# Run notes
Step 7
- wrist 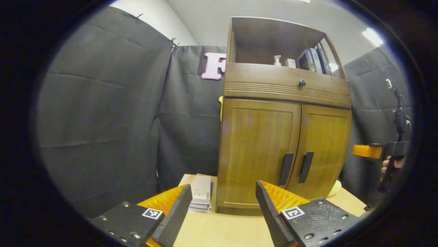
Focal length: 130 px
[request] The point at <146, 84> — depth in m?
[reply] approx. 0.864 m
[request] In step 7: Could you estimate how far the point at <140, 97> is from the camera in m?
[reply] approx. 0.819 m
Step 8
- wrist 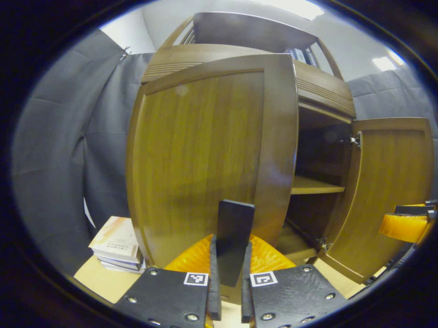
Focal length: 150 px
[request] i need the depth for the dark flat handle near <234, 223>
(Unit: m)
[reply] approx. 0.107 m
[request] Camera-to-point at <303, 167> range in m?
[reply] approx. 0.594 m
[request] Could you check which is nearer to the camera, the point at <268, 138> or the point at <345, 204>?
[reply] the point at <268, 138>
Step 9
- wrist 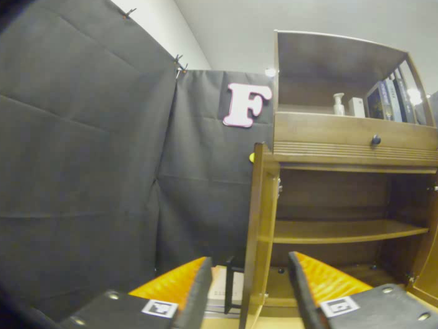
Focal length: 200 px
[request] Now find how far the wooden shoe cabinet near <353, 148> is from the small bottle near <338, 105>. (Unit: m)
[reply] approx. 0.377 m
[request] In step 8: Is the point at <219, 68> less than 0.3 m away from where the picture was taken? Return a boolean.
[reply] true
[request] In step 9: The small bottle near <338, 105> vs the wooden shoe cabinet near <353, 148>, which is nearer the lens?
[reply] the wooden shoe cabinet
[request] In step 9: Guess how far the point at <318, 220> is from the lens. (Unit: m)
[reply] approx. 0.773 m
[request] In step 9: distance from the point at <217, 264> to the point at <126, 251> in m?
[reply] approx. 0.541 m
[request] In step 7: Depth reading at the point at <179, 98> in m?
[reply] approx. 1.082 m
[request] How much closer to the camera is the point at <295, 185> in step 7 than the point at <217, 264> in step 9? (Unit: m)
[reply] 0.621 m
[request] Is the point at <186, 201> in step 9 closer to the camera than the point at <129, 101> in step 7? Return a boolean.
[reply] false
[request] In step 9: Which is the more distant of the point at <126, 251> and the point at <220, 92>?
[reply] the point at <220, 92>
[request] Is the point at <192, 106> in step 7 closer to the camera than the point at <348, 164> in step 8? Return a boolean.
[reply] false
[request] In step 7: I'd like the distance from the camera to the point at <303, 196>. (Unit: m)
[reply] approx. 0.413 m
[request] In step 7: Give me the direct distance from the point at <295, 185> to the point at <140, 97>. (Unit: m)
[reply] approx. 1.150 m
